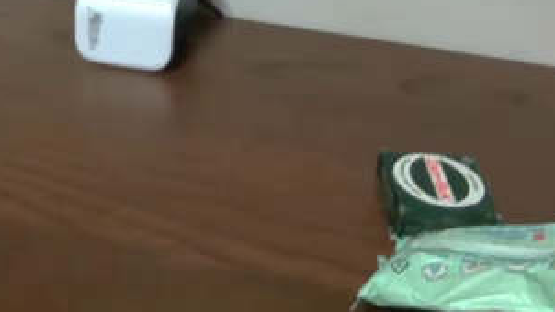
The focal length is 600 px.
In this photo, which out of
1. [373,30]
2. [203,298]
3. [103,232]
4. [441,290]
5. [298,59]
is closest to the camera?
[441,290]

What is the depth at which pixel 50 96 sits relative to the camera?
46.2 cm

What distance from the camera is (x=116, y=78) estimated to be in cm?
49.6

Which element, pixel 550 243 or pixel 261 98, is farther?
pixel 261 98

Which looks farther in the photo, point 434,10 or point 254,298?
point 434,10

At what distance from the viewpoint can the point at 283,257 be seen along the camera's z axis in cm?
34.4

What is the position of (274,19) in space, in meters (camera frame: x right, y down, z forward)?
(-0.003, -0.142, 0.611)

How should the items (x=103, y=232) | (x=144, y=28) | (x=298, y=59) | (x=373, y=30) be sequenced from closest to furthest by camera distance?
(x=103, y=232) → (x=144, y=28) → (x=298, y=59) → (x=373, y=30)

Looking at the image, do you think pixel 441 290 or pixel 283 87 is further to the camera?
pixel 283 87

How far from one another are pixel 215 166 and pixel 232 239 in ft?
0.239

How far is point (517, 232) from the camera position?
30.4 cm

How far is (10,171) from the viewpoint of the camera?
382 mm

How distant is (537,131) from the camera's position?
19.05 inches

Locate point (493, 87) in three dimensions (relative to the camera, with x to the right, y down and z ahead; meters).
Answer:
(0.192, -0.062, 0.542)

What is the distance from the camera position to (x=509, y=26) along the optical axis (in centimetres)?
57.2

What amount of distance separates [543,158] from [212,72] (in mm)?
272

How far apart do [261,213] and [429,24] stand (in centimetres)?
31.2

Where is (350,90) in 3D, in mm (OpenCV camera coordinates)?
(61, -56, 512)

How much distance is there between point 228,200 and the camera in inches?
14.91

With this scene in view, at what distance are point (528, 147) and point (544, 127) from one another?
41 millimetres

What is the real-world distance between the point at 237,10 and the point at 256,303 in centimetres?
37.6

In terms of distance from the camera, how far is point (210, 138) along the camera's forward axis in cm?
43.5

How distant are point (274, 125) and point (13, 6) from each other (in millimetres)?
341
